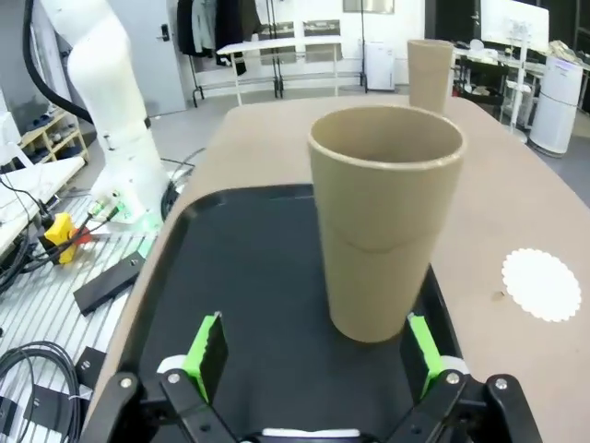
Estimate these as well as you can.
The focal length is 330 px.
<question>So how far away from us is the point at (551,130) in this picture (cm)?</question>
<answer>211.8 centimeters</answer>
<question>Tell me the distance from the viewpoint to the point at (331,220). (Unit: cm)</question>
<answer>17.3 centimeters</answer>
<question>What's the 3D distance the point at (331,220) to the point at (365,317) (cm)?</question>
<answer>8.2 centimeters</answer>
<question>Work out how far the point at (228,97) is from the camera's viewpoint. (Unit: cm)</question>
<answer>391.6 centimeters</answer>
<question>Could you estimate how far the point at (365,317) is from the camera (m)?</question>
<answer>0.216 meters</answer>
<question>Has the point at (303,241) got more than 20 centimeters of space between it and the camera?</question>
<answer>yes</answer>
